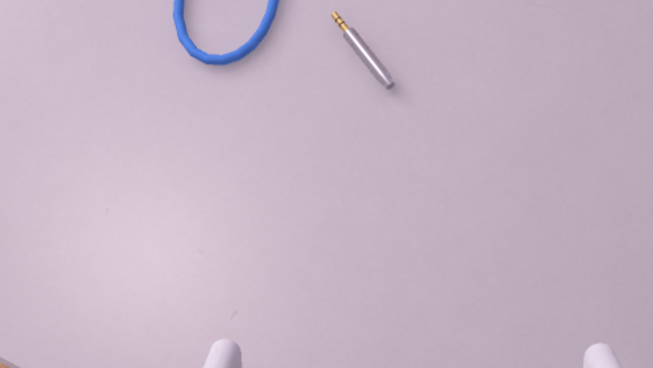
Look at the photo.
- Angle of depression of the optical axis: 65 deg
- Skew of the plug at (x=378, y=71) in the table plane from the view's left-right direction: 58 deg
